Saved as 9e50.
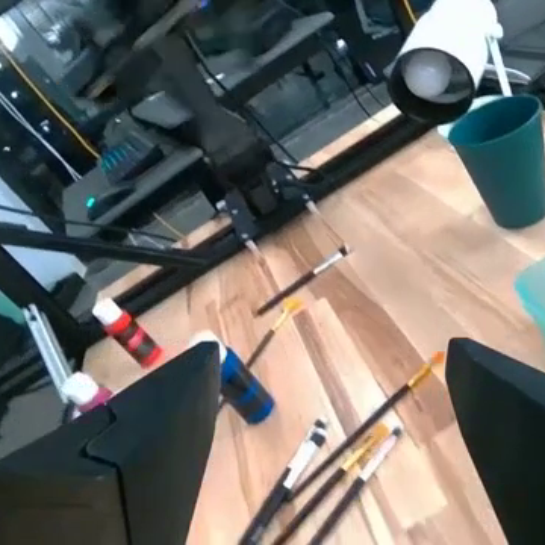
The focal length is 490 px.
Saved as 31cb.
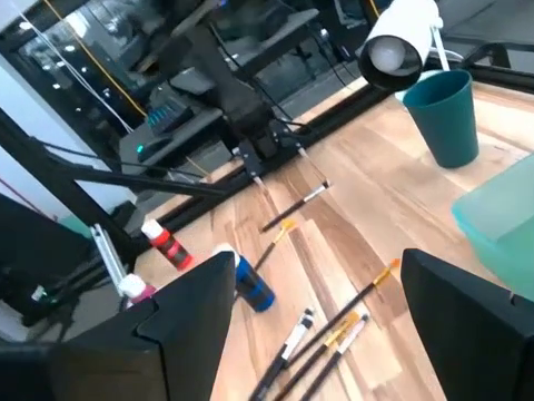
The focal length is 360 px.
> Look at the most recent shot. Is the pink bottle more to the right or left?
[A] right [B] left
[B]
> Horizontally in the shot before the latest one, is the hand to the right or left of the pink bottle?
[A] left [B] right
[B]
